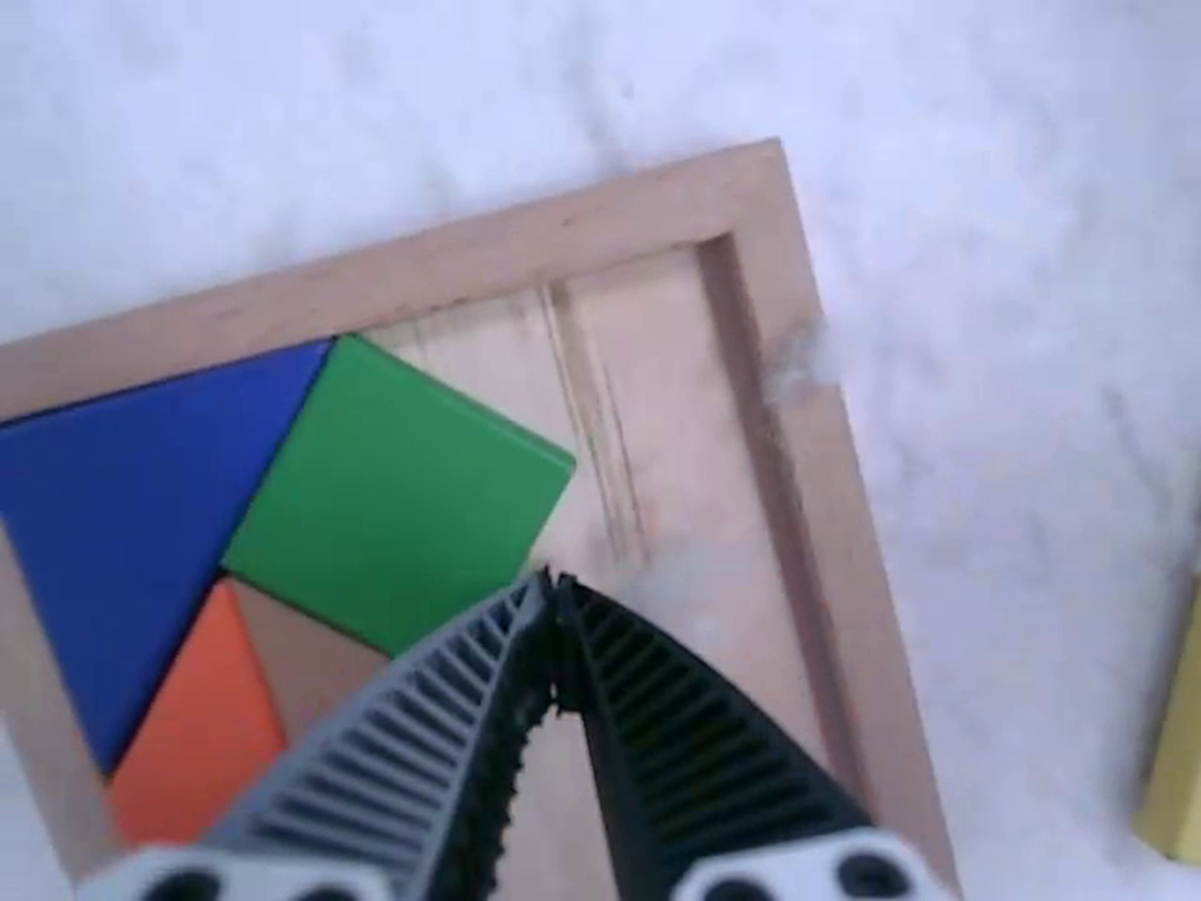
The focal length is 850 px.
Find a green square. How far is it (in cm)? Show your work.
Location: (402, 505)
Edges: (282, 447), (515, 575)
Size in pixels = sqrt((515 - 282)^2 + (575 - 447)^2) = 266 px
True size ≈ 3.5 cm
Distance from the camera = focal length * true size / size in pixels = 850 * 3.5 / 266 = 11.2 cm
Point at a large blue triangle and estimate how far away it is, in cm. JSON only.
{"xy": [126, 488], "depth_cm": 11.1}
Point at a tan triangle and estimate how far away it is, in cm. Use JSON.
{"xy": [314, 667], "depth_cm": 11.5}
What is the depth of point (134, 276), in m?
0.12
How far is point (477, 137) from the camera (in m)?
0.12
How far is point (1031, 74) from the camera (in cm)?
11.7
